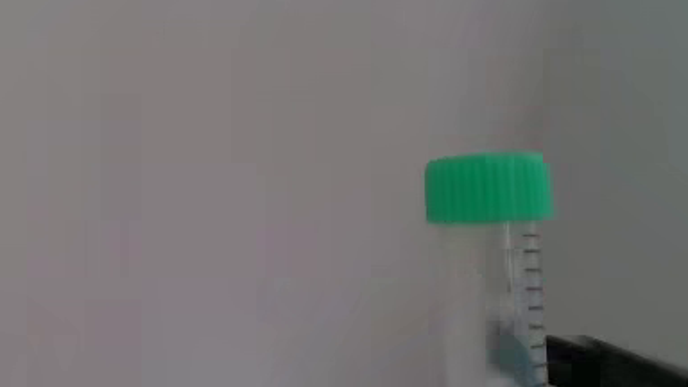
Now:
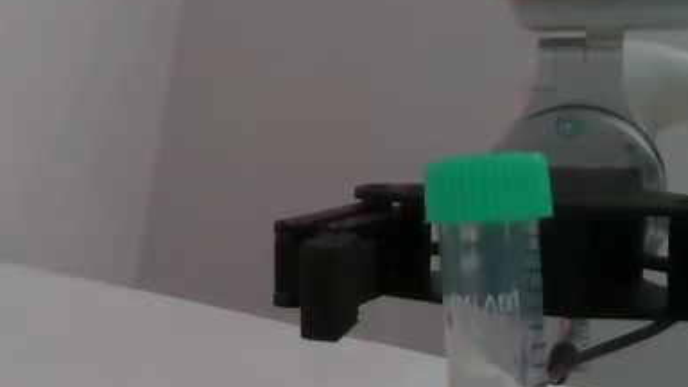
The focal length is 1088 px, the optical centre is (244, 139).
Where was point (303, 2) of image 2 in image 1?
[612, 260]
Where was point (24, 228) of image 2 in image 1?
out of view
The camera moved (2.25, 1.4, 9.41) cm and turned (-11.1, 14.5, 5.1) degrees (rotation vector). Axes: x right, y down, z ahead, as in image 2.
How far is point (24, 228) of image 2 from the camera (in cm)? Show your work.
Same point in image 1: out of view, so can't triangulate
Estimated depth ≈ 85.9 cm
